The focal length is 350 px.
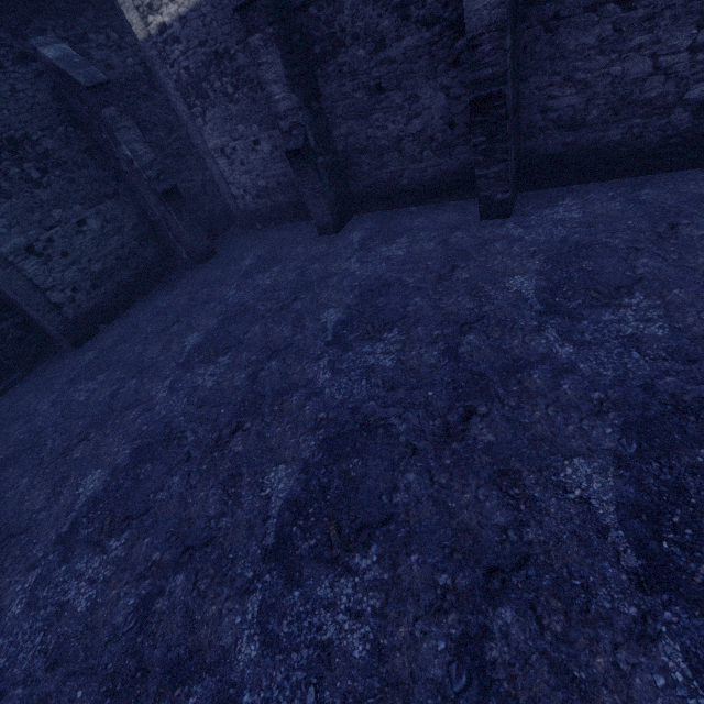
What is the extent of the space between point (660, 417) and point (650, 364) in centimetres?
73

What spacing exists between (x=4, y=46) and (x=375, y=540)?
1246cm

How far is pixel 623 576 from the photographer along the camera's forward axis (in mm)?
2746

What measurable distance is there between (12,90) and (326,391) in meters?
10.1

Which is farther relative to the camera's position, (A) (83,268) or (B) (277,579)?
(A) (83,268)

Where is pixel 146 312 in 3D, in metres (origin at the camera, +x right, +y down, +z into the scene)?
(-5.69, -1.08, 9.76)

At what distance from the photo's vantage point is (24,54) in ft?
26.5

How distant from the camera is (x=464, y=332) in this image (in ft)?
17.2

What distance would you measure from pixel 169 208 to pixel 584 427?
436 inches

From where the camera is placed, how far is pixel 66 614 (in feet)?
13.1

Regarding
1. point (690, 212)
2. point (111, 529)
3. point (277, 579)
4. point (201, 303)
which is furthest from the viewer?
point (201, 303)

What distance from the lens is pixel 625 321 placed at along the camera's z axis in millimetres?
4480

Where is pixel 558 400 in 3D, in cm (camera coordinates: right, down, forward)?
(234, 55, 399)

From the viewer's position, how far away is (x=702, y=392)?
3561 millimetres

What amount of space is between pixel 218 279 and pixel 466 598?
931 centimetres

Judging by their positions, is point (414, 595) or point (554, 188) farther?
point (554, 188)

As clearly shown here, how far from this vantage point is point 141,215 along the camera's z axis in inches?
414

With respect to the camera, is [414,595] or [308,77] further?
[308,77]

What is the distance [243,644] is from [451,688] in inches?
72.9

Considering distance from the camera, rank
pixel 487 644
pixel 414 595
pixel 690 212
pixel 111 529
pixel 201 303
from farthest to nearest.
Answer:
pixel 201 303 → pixel 690 212 → pixel 111 529 → pixel 414 595 → pixel 487 644

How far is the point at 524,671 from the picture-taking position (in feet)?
8.36

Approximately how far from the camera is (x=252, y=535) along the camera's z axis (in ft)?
13.1

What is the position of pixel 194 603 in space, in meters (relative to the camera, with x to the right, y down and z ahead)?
(-1.63, 2.60, 3.64)
